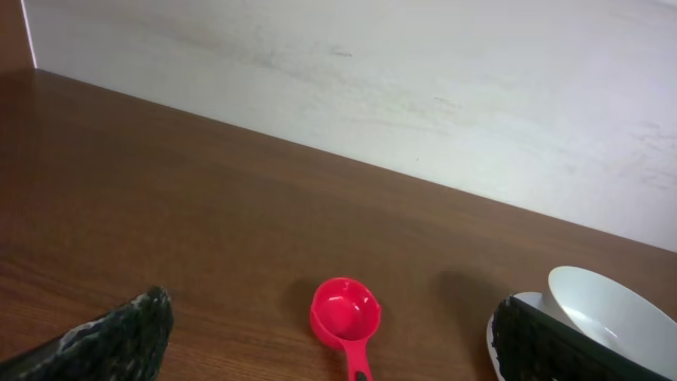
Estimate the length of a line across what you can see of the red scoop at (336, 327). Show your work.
Actual size: about 5.2 cm
Edges: (311, 324), (373, 332)
Size in the image = sqrt((373 - 311)^2 + (332 - 324)^2) = 63 px
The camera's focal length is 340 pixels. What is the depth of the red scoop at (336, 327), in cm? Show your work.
Distance from the camera = focal length * actual size / size in the image = 340 * 5.2 / 63 = 28.1 cm
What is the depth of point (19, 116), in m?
0.452
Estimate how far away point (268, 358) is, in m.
0.261
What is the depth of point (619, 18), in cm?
49.6
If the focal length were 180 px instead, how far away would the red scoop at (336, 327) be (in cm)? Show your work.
Distance from the camera = focal length * actual size / size in the image = 180 * 5.2 / 63 = 14.9 cm
